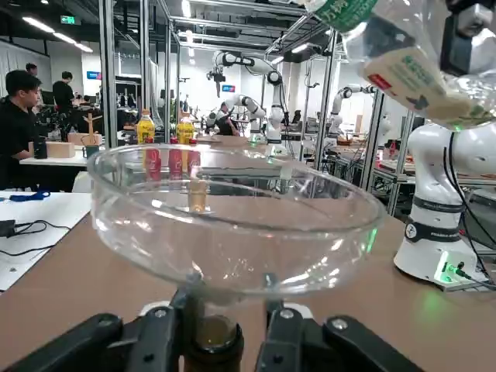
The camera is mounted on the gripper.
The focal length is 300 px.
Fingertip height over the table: 30.0 centimeters
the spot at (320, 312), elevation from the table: 0.0 centimeters
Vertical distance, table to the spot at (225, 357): 28.2 centimeters
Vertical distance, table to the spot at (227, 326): 29.0 centimeters
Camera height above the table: 39.0 centimeters
